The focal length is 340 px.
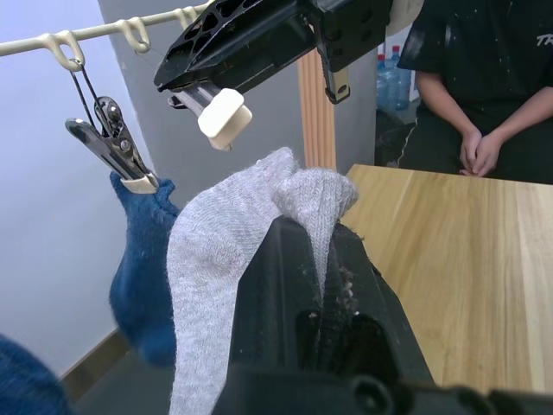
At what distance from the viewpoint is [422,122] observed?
37.25 inches

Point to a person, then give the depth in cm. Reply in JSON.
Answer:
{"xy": [485, 78], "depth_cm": 87.1}

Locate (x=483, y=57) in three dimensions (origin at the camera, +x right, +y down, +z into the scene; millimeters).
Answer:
(540, -382, 856)

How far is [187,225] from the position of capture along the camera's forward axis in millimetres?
114

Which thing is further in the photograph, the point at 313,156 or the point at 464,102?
the point at 464,102

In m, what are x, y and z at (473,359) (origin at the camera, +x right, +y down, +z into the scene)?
(0.164, 0.123, 0.274)

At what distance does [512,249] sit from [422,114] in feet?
2.222

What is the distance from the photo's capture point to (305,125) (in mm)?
490

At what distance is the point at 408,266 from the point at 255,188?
1.038ft

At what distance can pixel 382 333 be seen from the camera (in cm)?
6.1

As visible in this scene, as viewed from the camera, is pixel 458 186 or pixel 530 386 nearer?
pixel 530 386

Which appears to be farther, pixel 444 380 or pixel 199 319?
pixel 444 380

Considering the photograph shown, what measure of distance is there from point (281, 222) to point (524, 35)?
3.436ft

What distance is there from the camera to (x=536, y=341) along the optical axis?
10.87 inches

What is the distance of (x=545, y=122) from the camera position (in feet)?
2.759

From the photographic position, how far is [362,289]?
0.222ft

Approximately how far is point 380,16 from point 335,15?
2.3cm

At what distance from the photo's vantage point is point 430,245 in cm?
40.0
